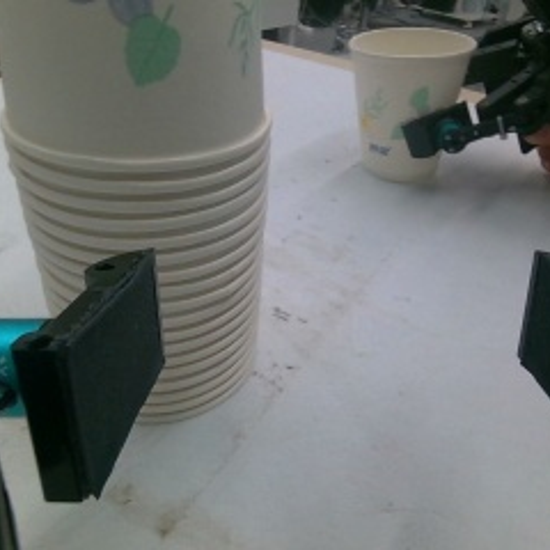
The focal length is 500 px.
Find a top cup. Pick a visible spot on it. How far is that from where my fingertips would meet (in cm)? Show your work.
Where the fingertips would meet: pixel (340, 307), depth ≈ 11.4 cm
Top cup: pixel (134, 85), depth ≈ 10.7 cm
Ahead = object depth - fingertip depth = 10.7 - 11.4 = -0.7 cm
Right of the fingertips ≈ -4.5 cm
Down from the fingertips ≈ -4.8 cm
Total distance = √(ahead² + right² + down²) = √((-0.7)² + (-4.5)² + (-4.8)²) = 6.6 cm
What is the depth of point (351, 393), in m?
0.187
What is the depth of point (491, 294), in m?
0.245
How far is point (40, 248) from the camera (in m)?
0.140
